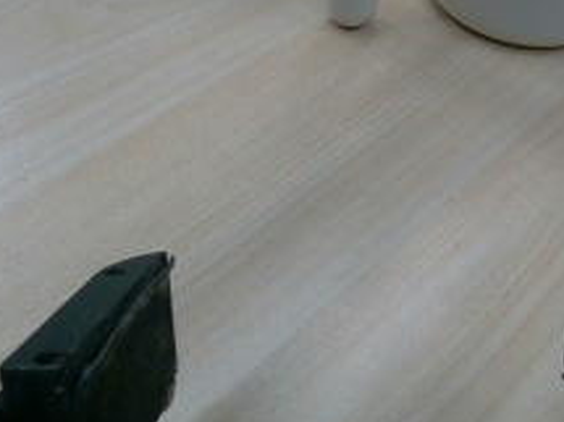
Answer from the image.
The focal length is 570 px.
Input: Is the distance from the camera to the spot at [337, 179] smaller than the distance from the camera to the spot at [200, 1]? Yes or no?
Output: Yes.
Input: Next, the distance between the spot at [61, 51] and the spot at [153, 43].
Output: 0.030 m.
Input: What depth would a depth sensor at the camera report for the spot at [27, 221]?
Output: 0.156 m.
